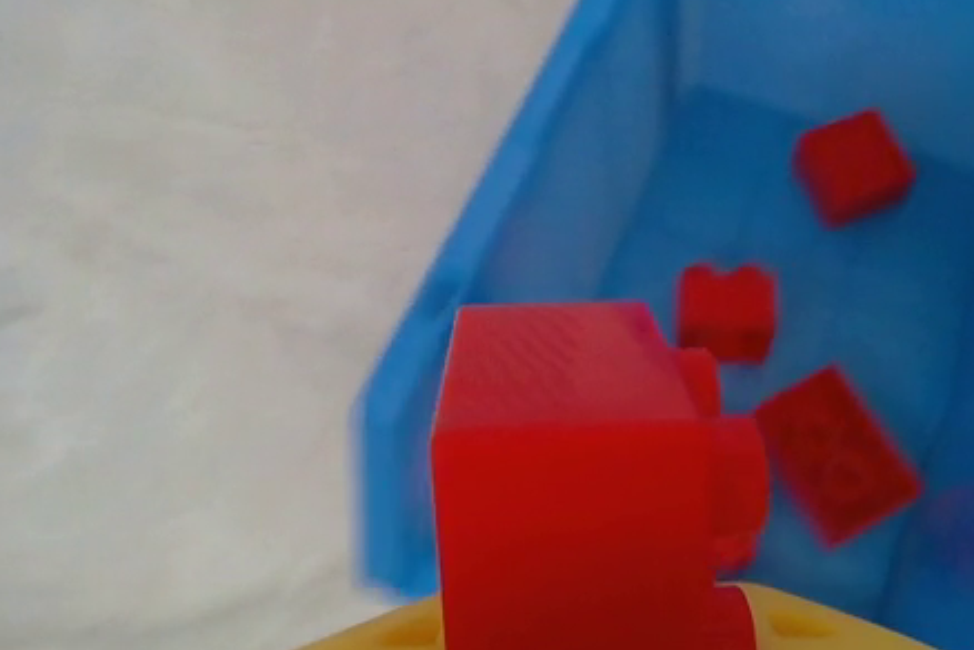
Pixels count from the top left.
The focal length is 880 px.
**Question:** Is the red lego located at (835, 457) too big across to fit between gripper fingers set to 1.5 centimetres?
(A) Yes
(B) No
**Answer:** A

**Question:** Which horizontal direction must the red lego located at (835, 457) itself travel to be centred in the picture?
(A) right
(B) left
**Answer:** B

